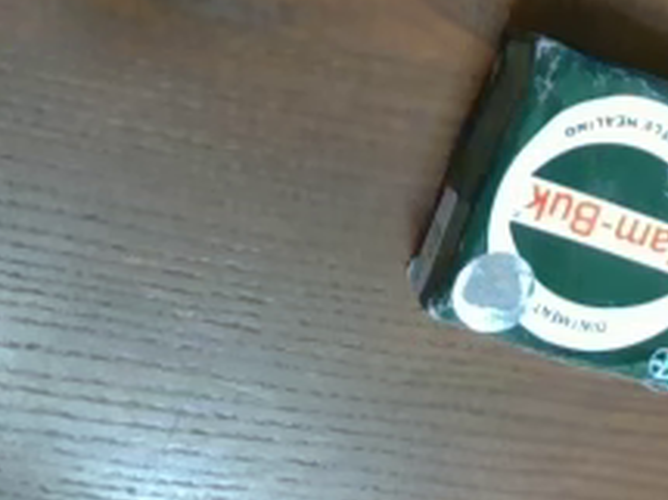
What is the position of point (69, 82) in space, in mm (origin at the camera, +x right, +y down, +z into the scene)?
(-53, -34, 210)

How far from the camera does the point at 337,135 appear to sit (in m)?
0.22

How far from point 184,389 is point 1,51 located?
3.24 inches

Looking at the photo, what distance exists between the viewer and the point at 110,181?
8.53 inches

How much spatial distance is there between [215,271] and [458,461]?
7.6 cm

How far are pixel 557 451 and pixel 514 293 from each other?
0.06 meters

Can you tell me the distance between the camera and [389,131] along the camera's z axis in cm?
22.2

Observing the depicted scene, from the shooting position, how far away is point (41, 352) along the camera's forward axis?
224mm

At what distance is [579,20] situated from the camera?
0.22 metres

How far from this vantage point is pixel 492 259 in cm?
20.5

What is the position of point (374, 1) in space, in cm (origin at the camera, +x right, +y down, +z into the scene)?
(0.9, -5.3, 21.4)

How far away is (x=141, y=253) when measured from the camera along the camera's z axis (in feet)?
0.73

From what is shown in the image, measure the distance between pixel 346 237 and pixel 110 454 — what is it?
7.2 cm

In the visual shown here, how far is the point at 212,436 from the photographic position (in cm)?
23.5

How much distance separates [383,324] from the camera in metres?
0.23

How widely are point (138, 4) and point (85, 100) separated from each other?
2.3 cm

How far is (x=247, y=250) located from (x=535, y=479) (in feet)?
0.31

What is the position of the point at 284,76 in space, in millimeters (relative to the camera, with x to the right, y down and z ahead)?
(-10, -37, 216)
